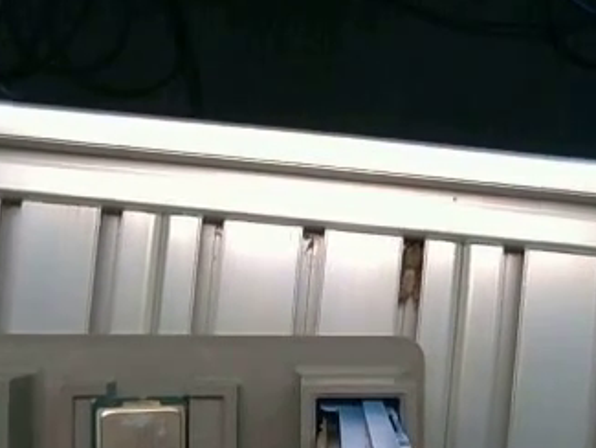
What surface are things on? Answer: They are on a light, ribbed metal surface with long grooves.
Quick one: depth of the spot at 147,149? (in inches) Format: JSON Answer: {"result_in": 11.6}
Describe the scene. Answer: A grey holder with rounded corners sits on a ribbed metal surface. It holds a square metallic piece with a green edge, and a blue object sits in another slot. The area beyond the surface is dark, with faint cables.
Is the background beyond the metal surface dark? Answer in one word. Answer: Yes
